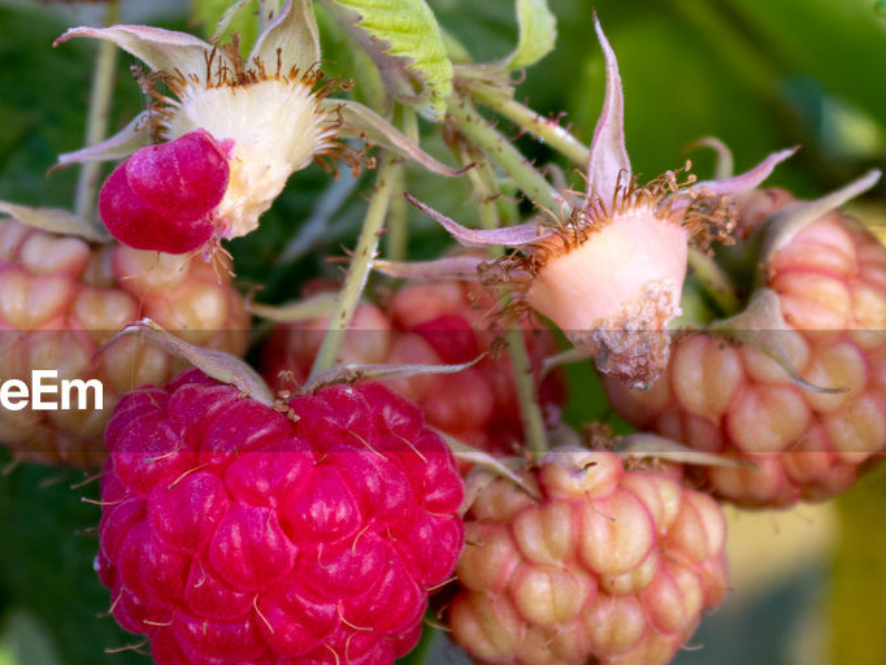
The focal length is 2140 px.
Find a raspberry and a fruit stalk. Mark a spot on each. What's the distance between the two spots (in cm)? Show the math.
Raspberry: at (276, 535), depth ≈ 11.6 cm
Fruit stalk: at (513, 334), depth ≈ 11.9 cm
Difference in the image plane ≈ 1.7 cm
Depth difference = 11.9 − 11.6 = 0.3 cm
Total distance = √(difference in the image plane² + depth difference²) = √(1.7² + 0.3²) = 1.7 cm
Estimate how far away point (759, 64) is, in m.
0.183
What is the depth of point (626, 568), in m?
0.119
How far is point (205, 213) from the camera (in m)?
0.110
